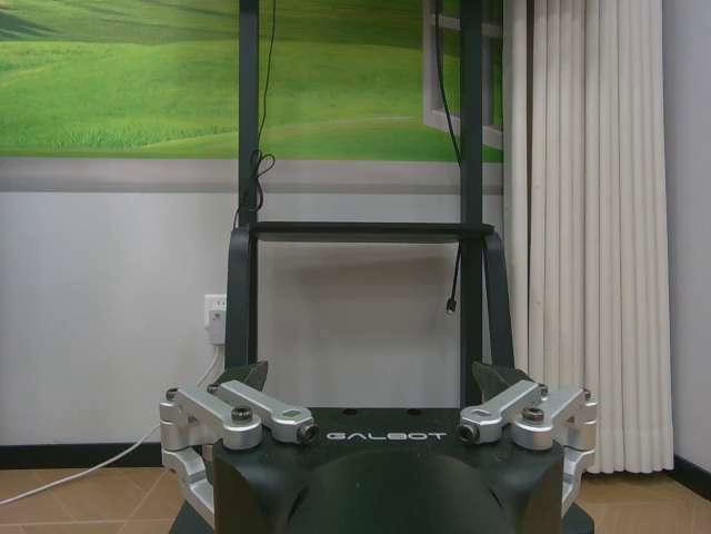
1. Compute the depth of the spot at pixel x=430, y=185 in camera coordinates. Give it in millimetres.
1135 millimetres.
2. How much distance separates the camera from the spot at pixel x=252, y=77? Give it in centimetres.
96.4 centimetres.
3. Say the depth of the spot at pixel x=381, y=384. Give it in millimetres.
1132 millimetres.
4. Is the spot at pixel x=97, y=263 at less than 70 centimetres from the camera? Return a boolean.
False
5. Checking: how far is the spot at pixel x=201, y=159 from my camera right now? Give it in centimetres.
109.7 centimetres.
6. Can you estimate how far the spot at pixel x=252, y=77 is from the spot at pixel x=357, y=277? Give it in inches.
20.9 inches.
